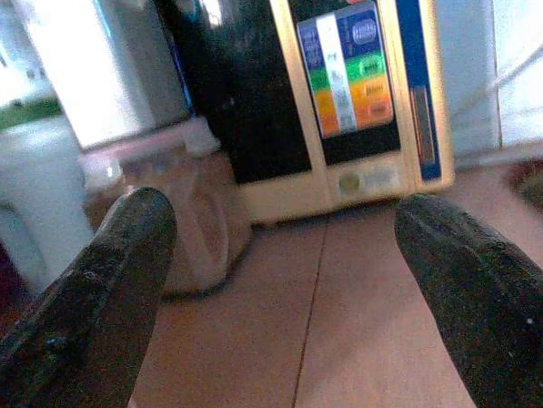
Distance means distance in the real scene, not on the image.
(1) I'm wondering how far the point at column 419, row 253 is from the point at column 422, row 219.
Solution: ~8 mm.
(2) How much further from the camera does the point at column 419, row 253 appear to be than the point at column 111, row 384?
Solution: ~25 mm.
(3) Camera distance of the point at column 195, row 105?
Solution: ~370 mm.
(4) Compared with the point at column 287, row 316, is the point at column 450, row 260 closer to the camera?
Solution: Yes.
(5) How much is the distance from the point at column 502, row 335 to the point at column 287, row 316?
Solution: ~220 mm.
